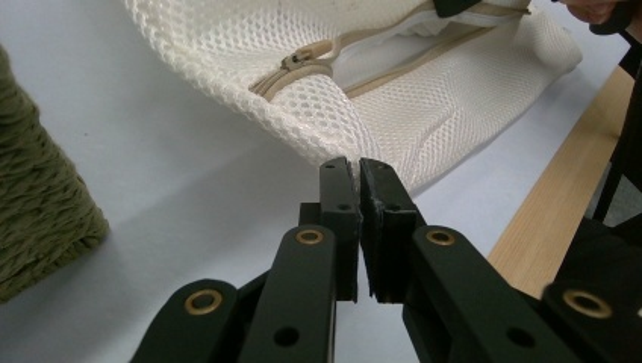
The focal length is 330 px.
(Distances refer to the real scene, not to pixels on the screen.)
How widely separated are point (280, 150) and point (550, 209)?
21.8 centimetres

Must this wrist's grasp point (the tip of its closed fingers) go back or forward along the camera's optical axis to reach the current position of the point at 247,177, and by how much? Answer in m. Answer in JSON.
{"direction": "forward", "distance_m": 0.058}

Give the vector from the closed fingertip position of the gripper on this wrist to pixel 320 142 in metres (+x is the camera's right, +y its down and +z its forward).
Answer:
(-0.010, -0.017, 0.016)

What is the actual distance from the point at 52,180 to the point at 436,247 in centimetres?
9.8

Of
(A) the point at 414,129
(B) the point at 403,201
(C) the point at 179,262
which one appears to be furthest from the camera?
(A) the point at 414,129

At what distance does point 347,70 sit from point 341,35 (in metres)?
0.022

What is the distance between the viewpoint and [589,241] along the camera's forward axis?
26.3 centimetres

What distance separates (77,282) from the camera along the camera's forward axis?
0.129 meters

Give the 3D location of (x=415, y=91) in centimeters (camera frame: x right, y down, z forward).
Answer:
(6.3, -6.1, 22.1)

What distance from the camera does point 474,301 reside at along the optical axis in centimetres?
5.5

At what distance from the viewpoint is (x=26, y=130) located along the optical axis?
7.0 centimetres

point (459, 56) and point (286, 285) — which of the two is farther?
point (459, 56)

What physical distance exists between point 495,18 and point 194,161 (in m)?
0.248

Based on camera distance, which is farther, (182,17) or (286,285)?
(182,17)

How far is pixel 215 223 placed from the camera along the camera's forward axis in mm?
155

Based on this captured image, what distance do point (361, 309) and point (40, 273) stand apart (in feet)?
0.432

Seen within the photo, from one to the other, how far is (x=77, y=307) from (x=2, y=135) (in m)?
0.088

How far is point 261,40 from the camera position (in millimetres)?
181

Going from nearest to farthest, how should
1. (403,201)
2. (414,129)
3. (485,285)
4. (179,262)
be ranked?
(485,285) → (403,201) → (179,262) → (414,129)

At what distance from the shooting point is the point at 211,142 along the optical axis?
171mm

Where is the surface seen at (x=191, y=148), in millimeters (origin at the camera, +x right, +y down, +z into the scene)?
(-66, -17, 166)

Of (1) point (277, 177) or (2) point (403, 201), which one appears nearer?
(2) point (403, 201)

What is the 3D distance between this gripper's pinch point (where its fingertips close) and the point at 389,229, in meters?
0.033

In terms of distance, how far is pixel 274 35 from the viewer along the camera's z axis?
0.185 metres

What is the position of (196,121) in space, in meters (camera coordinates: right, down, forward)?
(-0.066, -0.032, 0.173)

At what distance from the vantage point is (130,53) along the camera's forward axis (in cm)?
17.7

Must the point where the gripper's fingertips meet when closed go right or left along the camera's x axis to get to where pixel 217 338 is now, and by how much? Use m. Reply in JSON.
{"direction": "left", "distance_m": 0.026}
